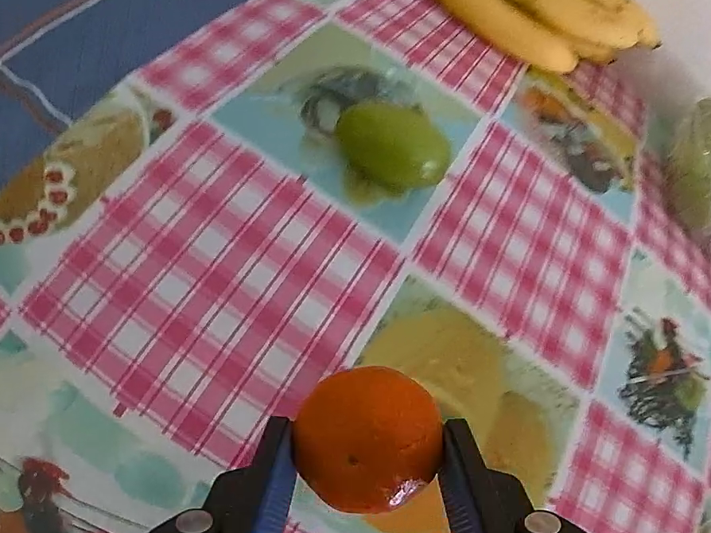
quick check: the green fruit @ (390, 145) or the orange @ (368, 429) closer to cam? Answer: It's the orange.
To pick up the orange @ (368, 429), how wide is it across, in centimeters? Answer: Maybe 3.3 centimetres.
Check the length of the green fruit @ (390, 145). Report lengths in centimeters. Answer: I'd say 5.6 centimetres.
